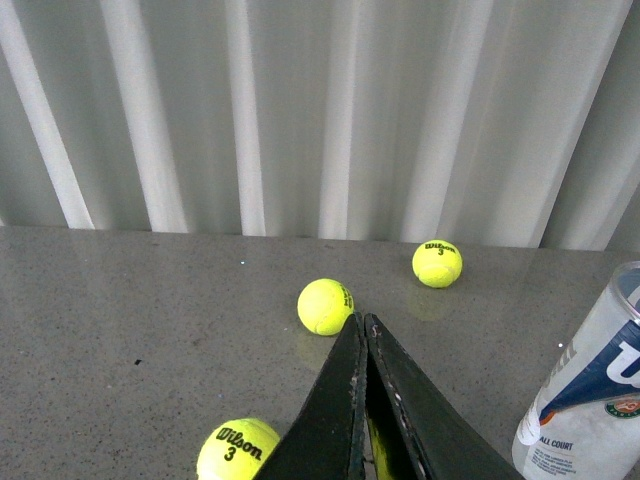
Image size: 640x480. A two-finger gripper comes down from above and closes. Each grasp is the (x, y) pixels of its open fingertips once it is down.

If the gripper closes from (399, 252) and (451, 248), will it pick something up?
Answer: No

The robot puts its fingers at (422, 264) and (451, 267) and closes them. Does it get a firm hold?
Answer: No

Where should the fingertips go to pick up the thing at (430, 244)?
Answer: [[408, 263], [465, 269]]

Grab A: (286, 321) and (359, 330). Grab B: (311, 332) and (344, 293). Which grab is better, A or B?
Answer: B

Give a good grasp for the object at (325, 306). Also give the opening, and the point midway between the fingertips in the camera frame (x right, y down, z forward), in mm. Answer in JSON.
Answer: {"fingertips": [[289, 306], [361, 312]], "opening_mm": 86, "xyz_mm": [7, 76, 478]}

